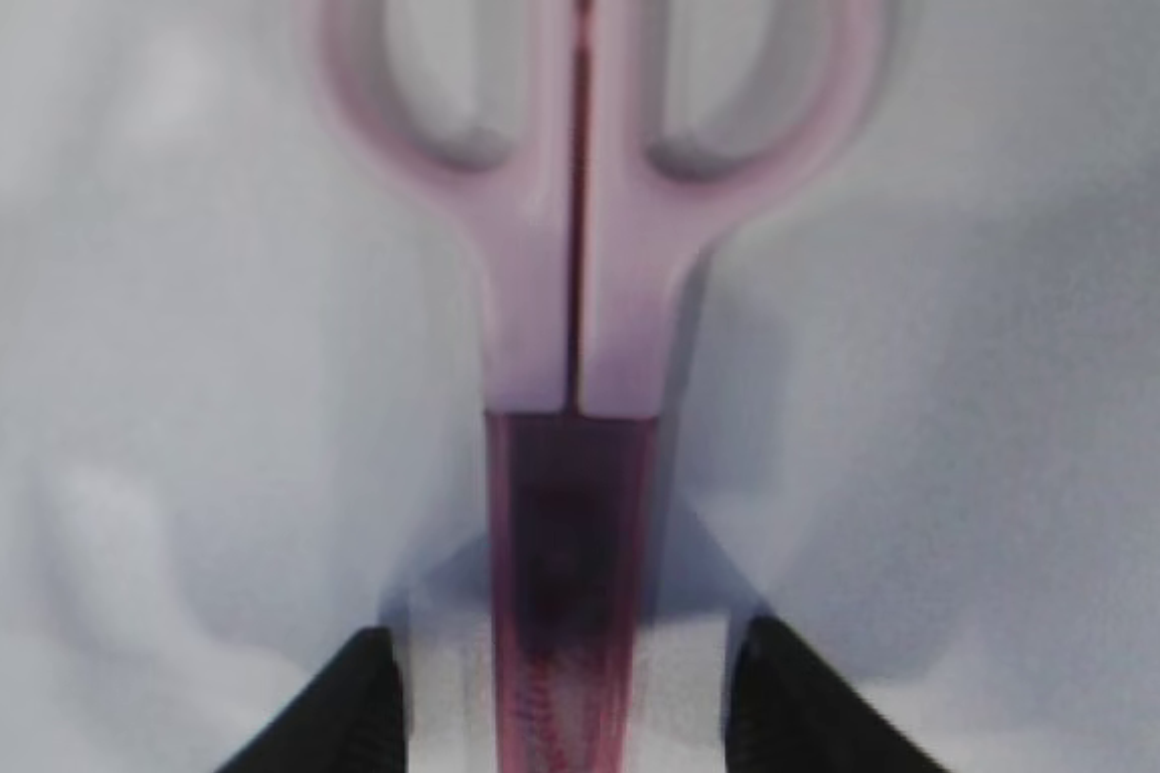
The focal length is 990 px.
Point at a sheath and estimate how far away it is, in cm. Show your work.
Location: (568, 606)
Opposite edges: (494, 662), (631, 662)
Apparent size = 631 - 494 = 137 px
Physical size: about 1.6 cm
Depth = focal length * physical size / apparent size = 990 * 1.6 / 137 = 11.6 cm
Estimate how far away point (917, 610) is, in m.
0.11
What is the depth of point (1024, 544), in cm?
11.0
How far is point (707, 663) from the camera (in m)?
0.12
